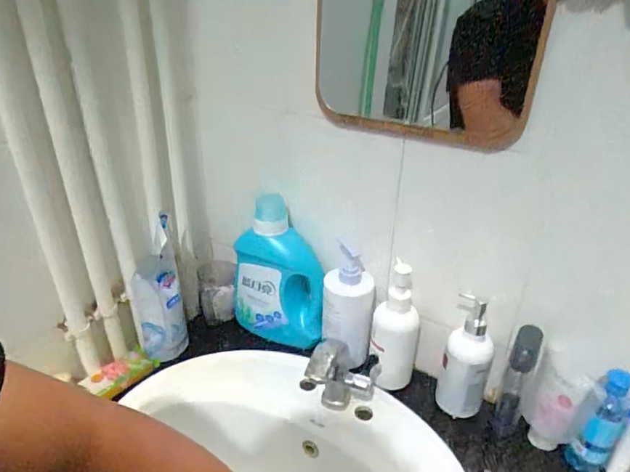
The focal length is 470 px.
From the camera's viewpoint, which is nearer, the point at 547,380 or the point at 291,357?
the point at 547,380

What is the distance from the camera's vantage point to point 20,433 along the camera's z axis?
0.835 ft

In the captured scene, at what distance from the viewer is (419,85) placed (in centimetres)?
157.5

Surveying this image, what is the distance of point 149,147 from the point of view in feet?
3.029

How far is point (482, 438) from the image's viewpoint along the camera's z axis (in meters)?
0.715

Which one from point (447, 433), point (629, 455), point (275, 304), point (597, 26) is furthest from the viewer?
point (275, 304)

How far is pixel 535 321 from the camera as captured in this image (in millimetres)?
671

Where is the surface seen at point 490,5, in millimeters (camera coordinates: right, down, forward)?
(329, -432, 884)

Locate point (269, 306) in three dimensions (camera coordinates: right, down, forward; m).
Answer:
(-0.082, 0.126, 0.824)

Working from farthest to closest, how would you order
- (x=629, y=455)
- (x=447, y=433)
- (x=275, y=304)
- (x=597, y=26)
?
(x=275, y=304), (x=447, y=433), (x=629, y=455), (x=597, y=26)

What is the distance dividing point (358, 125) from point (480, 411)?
47.0 centimetres

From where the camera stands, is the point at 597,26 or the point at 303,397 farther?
the point at 303,397

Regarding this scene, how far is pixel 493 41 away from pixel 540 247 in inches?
18.84

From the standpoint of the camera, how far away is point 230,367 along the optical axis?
0.793 meters

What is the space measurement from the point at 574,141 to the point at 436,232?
22.1 centimetres

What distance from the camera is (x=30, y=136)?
0.626m

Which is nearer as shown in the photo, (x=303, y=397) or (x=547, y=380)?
(x=547, y=380)

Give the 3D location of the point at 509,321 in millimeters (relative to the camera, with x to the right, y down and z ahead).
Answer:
(283, 125, 689)

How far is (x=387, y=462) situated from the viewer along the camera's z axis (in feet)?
2.163

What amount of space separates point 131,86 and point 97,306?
15.22 inches

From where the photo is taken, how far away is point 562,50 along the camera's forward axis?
0.498 metres

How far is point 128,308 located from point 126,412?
1.692ft

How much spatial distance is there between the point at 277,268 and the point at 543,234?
1.352ft
